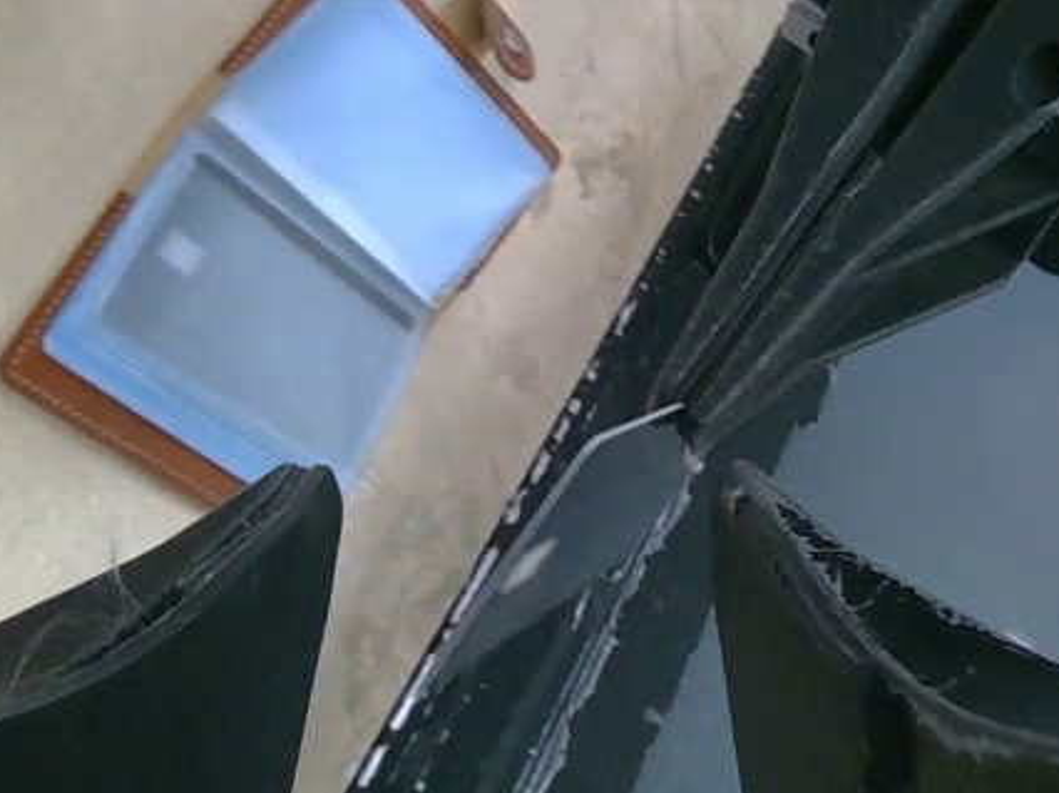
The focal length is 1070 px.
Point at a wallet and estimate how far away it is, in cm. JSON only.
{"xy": [344, 170], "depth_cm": 31.4}
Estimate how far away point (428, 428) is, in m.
0.348
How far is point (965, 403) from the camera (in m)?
0.590
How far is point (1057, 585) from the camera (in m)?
0.667
